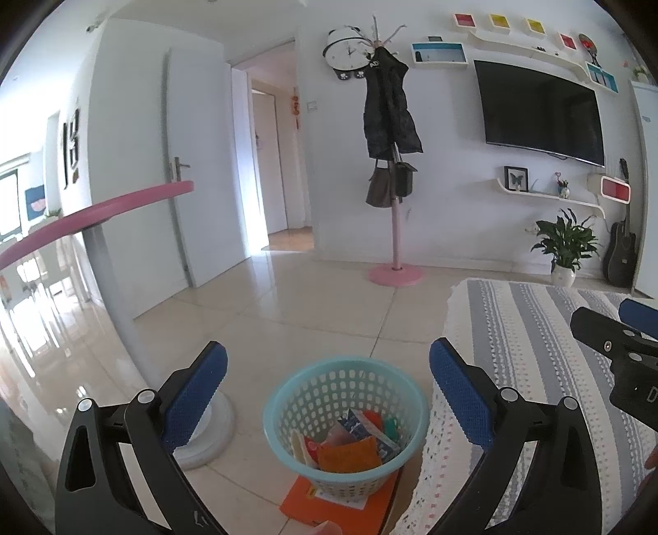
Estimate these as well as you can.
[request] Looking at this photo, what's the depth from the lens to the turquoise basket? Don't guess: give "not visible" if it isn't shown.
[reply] 1.4 feet
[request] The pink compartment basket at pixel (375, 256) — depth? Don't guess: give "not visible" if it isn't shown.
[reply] not visible
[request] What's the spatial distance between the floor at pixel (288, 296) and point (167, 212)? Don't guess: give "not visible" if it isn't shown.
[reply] 3.7 feet
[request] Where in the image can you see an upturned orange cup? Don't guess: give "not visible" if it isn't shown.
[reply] not visible
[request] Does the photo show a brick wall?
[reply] nope
